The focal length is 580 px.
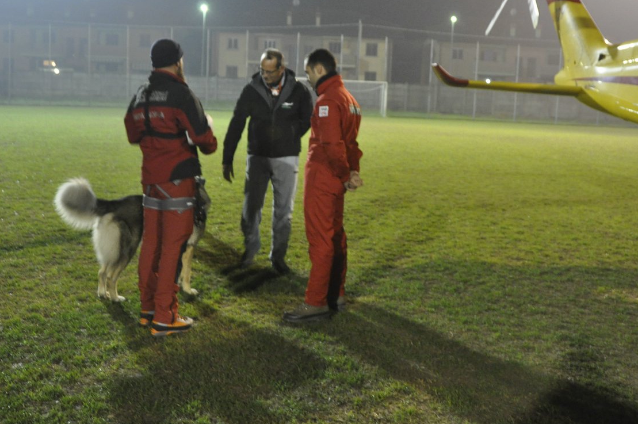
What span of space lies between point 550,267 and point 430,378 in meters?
3.28

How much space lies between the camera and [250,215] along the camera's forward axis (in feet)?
19.2

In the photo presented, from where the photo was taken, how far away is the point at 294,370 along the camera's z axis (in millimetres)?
3756

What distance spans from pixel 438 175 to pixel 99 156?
774 cm

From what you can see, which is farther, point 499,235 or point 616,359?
point 499,235

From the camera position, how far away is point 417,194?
34.3 feet

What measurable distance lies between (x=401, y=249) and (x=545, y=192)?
18.1 ft

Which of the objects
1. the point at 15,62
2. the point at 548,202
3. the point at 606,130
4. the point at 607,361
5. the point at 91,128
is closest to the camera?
the point at 607,361

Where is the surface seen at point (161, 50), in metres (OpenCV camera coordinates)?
(-1.10, -1.14, 4.09)

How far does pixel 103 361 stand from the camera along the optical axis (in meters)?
3.87

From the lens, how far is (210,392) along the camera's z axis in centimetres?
345

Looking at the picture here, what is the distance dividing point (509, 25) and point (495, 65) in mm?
8524

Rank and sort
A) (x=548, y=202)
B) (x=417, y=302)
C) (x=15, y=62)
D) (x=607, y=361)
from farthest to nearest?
1. (x=15, y=62)
2. (x=548, y=202)
3. (x=417, y=302)
4. (x=607, y=361)

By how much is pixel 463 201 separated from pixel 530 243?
272cm

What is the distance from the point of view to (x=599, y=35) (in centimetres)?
889

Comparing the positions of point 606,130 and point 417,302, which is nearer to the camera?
point 417,302

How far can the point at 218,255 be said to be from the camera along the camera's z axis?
6.42 m

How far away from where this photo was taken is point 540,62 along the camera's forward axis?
54.5 m

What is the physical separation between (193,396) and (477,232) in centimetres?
533

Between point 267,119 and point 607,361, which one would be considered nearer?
point 607,361

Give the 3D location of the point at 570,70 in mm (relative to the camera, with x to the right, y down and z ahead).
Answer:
(4063, -2286, 9093)

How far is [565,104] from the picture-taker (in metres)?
41.4

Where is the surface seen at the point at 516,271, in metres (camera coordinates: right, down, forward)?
(2.12, 0.64, 6.15)
